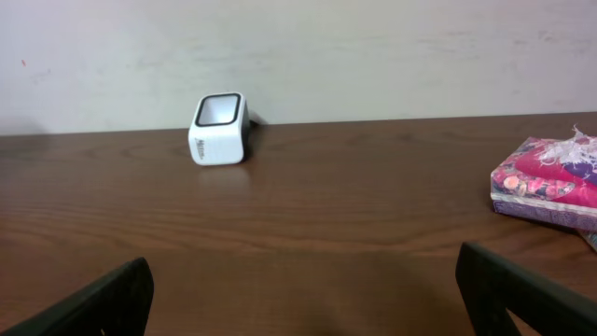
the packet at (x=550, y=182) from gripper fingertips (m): 0.317
